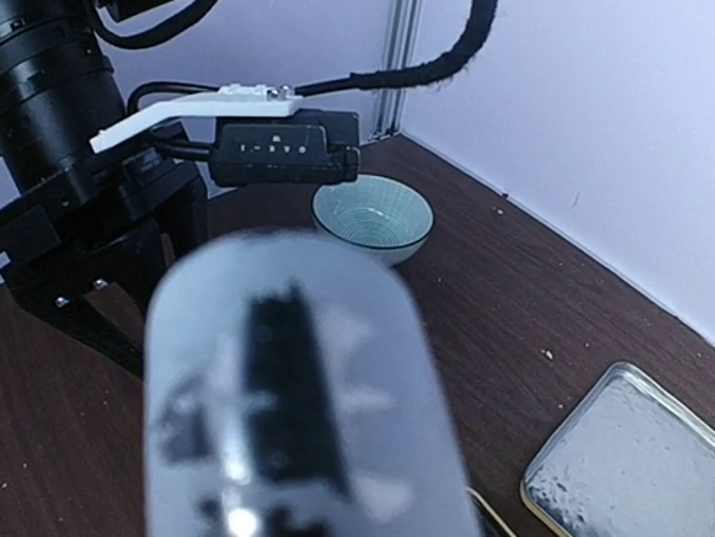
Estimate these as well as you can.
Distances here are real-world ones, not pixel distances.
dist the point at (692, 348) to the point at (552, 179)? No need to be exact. Approximately 26 cm
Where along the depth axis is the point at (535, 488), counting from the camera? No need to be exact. Approximately 32 cm
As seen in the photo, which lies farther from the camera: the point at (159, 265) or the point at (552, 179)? The point at (552, 179)
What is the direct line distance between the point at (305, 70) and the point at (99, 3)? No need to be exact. Approximately 44 cm
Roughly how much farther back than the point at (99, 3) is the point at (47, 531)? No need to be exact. Approximately 8 cm
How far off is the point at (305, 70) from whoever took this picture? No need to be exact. Approximately 58 cm
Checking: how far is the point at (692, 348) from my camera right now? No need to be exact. Approximately 44 cm
